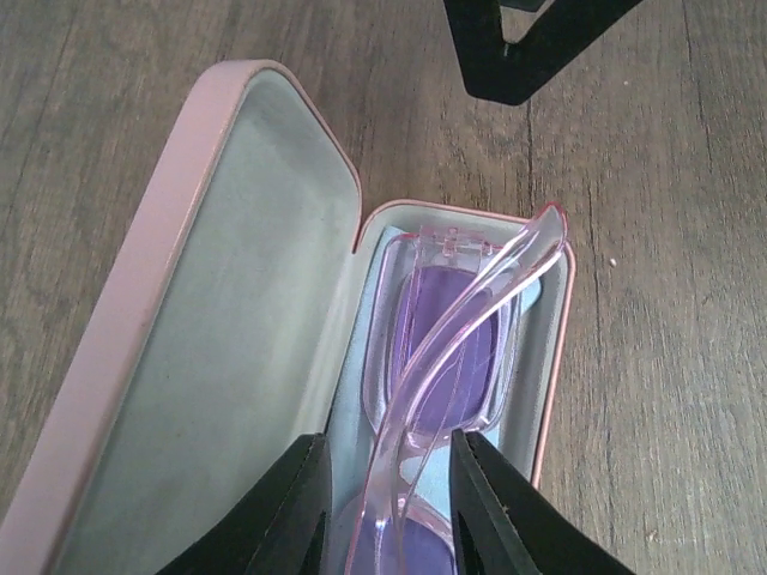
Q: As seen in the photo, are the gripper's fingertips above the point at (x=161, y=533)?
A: Yes.
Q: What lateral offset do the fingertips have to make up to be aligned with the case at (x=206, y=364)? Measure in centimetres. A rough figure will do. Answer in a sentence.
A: The left-right offset of the case at (x=206, y=364) with respect to the end effector is 4 centimeters to the left.
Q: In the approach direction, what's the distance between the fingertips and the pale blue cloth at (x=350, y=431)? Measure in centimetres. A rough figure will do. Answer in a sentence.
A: Measured along the approach axis, the fingertips are short of the pale blue cloth at (x=350, y=431) by 5 centimeters.
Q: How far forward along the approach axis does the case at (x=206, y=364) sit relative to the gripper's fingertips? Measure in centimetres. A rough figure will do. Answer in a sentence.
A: Measured along the approach axis, the fingertips are short of the case at (x=206, y=364) by 1 centimeter.
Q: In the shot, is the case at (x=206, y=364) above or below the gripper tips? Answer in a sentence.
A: In the shot, the case at (x=206, y=364) is above the gripper tips.
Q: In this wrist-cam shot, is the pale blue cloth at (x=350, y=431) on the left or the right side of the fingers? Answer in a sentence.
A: Relative to my fingers, the pale blue cloth at (x=350, y=431) is on my left.
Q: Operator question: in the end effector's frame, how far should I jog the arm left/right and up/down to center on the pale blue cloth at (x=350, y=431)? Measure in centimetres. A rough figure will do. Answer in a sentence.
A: To line the gripper up with the pale blue cloth at (x=350, y=431) in its own frame, it should move 1 centimeter to the left and 3 centimeters down.
